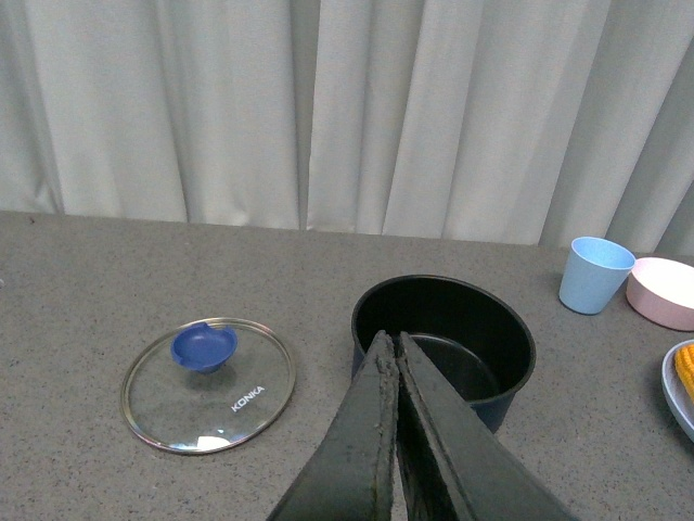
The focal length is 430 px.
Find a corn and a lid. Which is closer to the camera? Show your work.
Corn: pixel (685, 355), depth ≈ 47.2 cm
Lid: pixel (187, 407), depth ≈ 41.3 cm
Compare the depths: 41.3 < 47.2
Closer to the camera: lid
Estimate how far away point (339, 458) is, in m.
0.06
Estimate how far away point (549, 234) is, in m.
0.74
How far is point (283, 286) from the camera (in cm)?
58.8
